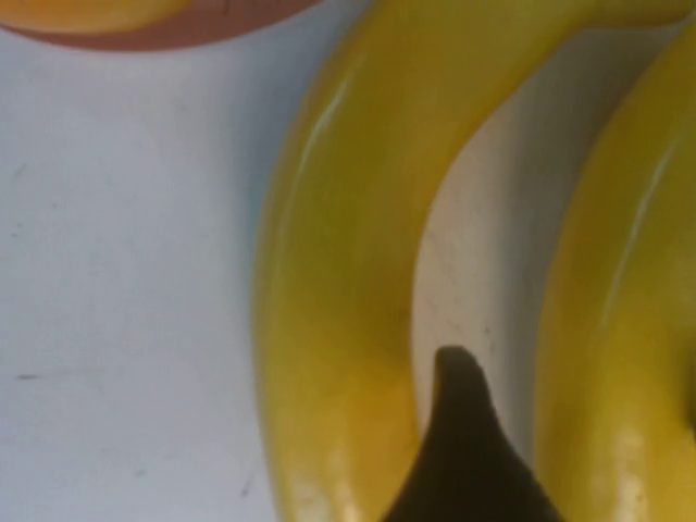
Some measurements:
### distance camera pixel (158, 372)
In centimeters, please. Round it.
17 cm

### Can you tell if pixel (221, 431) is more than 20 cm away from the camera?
no

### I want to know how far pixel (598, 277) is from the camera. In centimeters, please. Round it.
14 cm

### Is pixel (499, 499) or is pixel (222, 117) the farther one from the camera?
pixel (222, 117)

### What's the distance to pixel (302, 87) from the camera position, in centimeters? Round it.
16 cm

